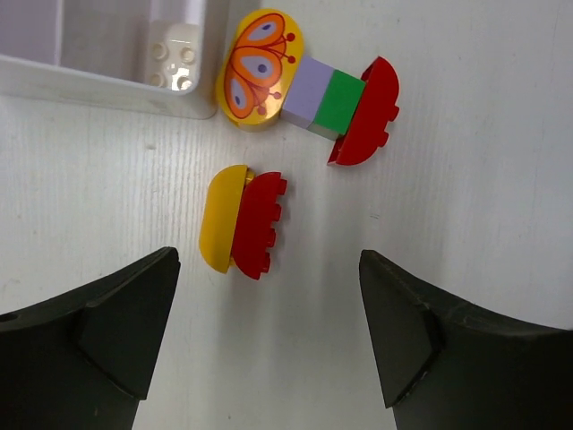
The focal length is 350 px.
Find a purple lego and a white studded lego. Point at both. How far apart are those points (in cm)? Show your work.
Purple lego: at (307, 90), depth ≈ 19.4 cm
White studded lego: at (172, 40), depth ≈ 20.1 cm
Difference in the image plane ≈ 8.4 cm
Depth difference = 20.1 − 19.4 = 0.7 cm
Total distance = √(difference in the image plane² + depth difference²) = √(8.4² + 0.7²) = 8.4 cm
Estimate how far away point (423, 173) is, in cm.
23.2
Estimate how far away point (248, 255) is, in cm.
20.3
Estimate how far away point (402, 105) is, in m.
0.227
